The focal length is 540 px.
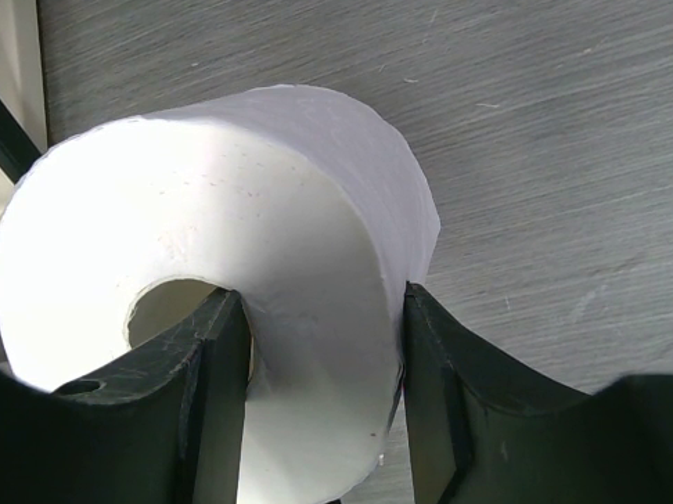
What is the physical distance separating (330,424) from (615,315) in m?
0.230

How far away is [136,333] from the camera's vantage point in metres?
0.135

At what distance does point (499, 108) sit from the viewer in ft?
1.008

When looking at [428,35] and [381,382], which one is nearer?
[381,382]

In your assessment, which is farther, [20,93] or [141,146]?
[20,93]

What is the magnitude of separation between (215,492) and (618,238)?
0.882 ft

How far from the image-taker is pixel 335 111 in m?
0.179

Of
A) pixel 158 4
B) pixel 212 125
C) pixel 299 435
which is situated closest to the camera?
pixel 212 125

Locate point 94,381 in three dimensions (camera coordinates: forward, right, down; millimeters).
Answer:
(78, -35, 18)

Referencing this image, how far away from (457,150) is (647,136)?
101 mm

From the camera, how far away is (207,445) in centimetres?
9.5

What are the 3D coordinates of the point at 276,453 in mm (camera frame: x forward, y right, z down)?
(138, -15, 51)

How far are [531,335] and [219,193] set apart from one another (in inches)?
9.76

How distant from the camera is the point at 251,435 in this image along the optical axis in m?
0.137

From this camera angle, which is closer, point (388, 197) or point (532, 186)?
point (388, 197)

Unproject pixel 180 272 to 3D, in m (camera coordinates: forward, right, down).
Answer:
(0.125, -0.036, 0.005)

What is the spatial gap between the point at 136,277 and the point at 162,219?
1.7 cm

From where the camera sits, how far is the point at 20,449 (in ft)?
0.152

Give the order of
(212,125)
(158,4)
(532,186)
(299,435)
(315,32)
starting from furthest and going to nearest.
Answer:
(158,4) → (315,32) → (532,186) → (299,435) → (212,125)

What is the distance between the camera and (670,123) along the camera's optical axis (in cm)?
28.6

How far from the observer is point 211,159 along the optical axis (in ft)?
0.374

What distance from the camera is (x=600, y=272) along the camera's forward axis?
0.988 ft

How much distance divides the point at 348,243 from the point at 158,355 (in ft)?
0.150
